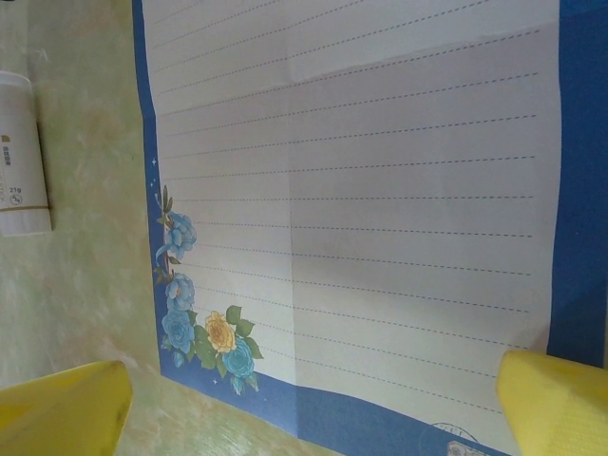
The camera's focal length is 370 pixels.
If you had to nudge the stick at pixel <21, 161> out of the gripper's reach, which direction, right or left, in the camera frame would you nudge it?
left

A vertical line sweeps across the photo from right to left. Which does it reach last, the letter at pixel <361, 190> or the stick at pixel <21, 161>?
the stick

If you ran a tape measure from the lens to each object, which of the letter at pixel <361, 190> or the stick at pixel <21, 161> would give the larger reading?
the stick

